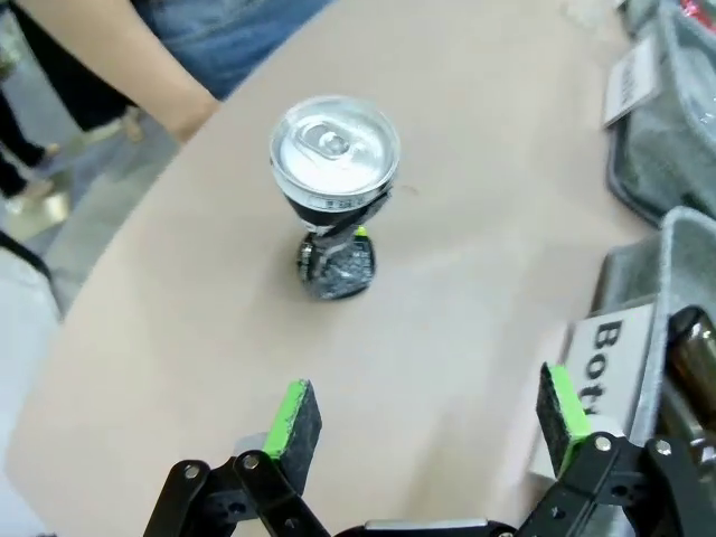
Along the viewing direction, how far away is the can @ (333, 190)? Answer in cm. 16.1
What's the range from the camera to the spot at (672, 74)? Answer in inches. 9.3
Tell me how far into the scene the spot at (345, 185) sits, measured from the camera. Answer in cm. 16.2
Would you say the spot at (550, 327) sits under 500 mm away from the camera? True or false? true
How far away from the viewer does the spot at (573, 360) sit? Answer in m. 0.239
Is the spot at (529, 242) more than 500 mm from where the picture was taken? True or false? false
